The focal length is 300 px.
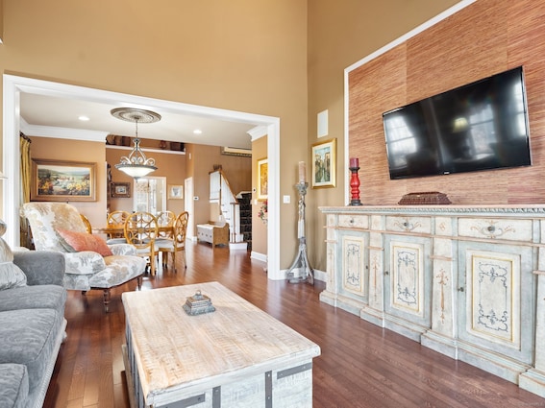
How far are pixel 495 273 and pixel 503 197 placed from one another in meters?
0.79

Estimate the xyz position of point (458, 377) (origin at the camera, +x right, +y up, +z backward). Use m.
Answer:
(1.15, -1.08, -1.90)

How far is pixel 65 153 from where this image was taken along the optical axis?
6750 millimetres

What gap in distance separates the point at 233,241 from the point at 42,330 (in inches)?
263

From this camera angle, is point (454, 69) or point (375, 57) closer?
point (454, 69)

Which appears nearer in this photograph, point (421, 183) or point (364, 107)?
point (421, 183)

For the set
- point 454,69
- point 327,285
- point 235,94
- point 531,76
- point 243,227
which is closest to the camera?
point 531,76

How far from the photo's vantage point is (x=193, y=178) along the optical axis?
970cm

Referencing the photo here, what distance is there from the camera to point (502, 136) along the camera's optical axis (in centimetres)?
236

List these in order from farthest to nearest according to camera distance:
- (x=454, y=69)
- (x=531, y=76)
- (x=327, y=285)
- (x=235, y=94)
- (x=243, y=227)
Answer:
(x=243, y=227), (x=235, y=94), (x=327, y=285), (x=454, y=69), (x=531, y=76)

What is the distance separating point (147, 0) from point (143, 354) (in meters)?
4.10

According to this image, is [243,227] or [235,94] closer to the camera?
[235,94]

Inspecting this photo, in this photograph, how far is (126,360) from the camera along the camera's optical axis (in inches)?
75.1

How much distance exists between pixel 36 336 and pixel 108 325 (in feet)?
5.02

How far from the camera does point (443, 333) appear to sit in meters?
2.24

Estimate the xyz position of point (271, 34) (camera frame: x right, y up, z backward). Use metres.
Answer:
(-0.02, 2.56, -4.48)

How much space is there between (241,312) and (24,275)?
1.59 m

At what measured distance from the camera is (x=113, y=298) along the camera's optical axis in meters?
3.45

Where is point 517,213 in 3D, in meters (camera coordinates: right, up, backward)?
(1.50, -0.06, -1.89)

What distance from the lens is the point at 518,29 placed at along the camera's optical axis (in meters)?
2.40

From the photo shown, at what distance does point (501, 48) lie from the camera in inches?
98.3

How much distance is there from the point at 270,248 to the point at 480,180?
277cm

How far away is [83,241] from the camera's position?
10.3 ft
